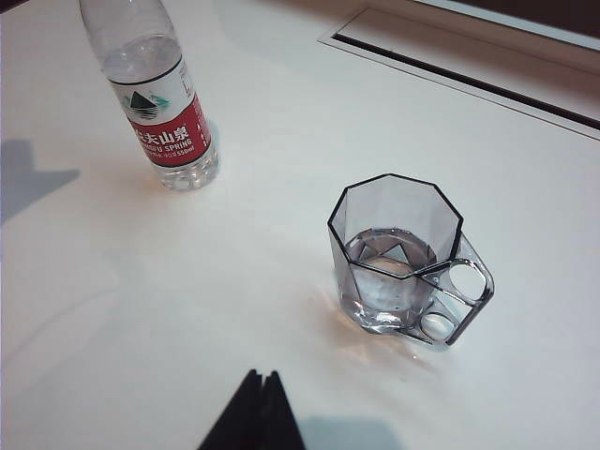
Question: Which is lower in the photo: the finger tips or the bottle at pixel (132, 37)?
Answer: The finger tips are lower in the photo.

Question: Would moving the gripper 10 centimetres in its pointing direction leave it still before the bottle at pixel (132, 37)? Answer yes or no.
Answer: Yes.

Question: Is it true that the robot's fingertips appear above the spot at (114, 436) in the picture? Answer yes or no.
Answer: Yes.

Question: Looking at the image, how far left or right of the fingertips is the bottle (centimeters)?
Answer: Measured sideways from the fingers, the position of the bottle is 11.7 centimetres left.

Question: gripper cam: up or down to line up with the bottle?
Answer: Aiming the end effector at the bottle requires, in the camera image, a move up.

